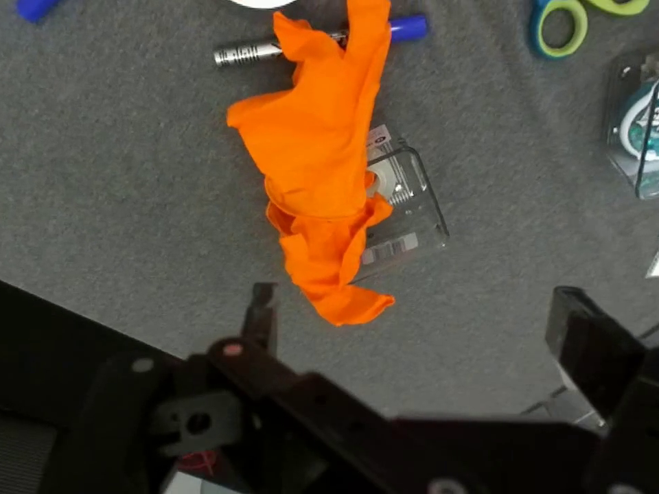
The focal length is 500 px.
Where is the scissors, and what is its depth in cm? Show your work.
Location: (574, 43)
Opposite edges: (530, 29), (587, 29)
Apparent size = 587 - 530 = 57 px
True size: about 4.4 cm
Distance from the camera = focal length * true size / apparent size = 500 * 4.4 / 57 = 38.6 cm
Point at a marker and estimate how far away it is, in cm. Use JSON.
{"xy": [241, 53], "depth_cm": 38.6}
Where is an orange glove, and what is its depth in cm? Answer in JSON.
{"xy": [303, 124], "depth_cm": 34.9}
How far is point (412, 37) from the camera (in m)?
0.380
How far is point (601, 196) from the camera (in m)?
0.490
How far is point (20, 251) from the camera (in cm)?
49.4
